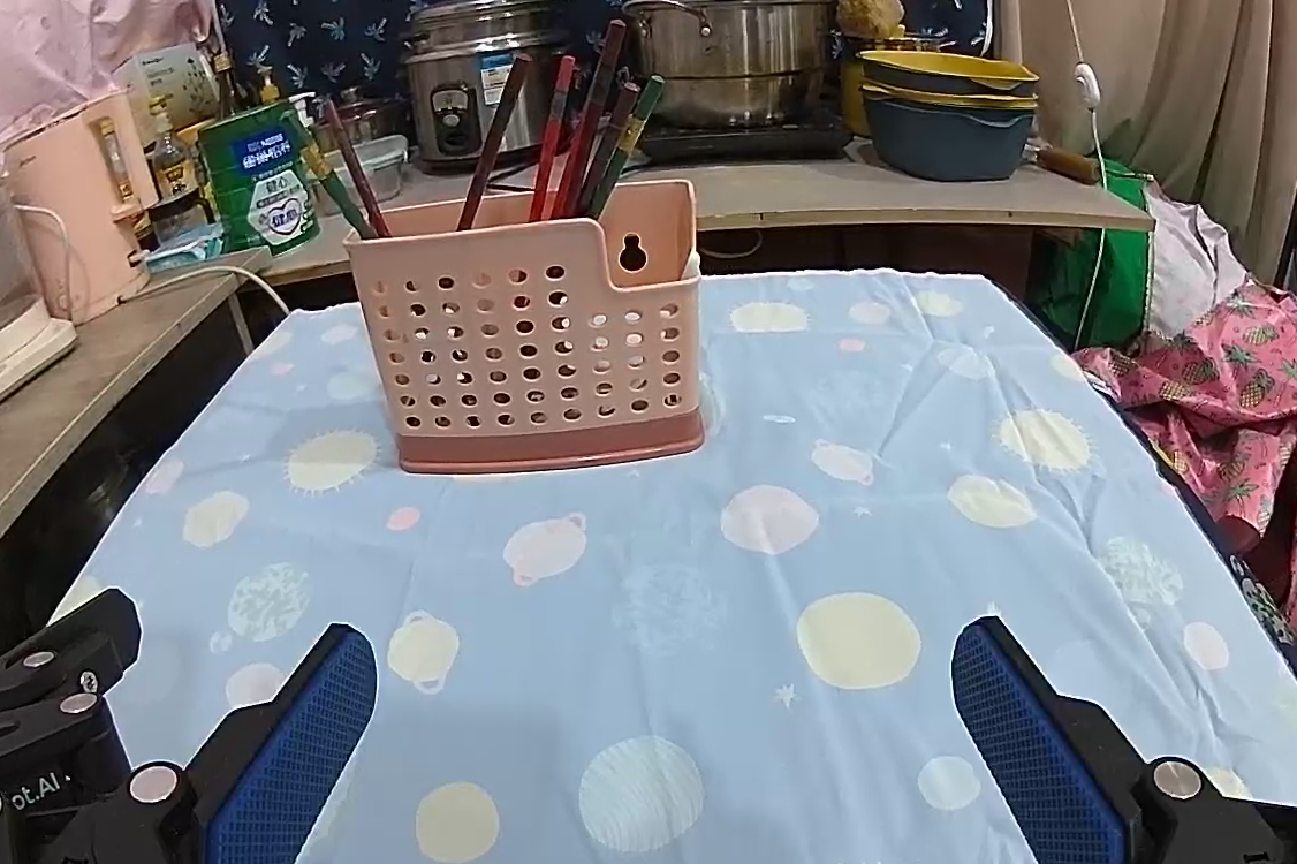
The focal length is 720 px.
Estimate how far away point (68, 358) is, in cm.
52.8
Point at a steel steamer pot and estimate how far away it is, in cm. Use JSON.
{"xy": [727, 4], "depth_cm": 75.2}
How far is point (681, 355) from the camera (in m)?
0.39
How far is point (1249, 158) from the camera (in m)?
0.87
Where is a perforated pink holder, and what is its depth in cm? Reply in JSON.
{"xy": [522, 347], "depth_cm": 36.7}
